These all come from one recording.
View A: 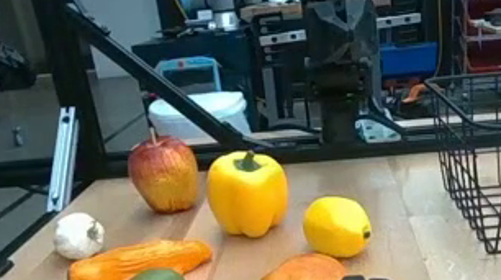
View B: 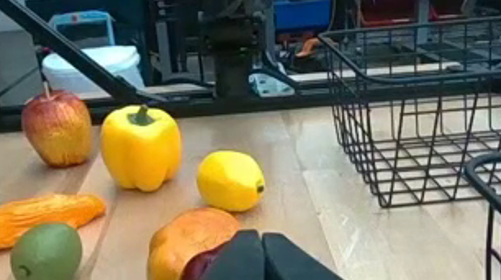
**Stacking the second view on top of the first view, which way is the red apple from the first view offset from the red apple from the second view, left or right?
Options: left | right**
right

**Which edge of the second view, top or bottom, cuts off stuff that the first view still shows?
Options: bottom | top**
top

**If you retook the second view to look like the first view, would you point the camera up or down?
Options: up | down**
up

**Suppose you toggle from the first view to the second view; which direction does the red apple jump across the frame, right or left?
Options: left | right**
left

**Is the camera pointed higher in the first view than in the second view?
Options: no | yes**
yes

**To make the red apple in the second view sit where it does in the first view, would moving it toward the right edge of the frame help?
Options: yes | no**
yes

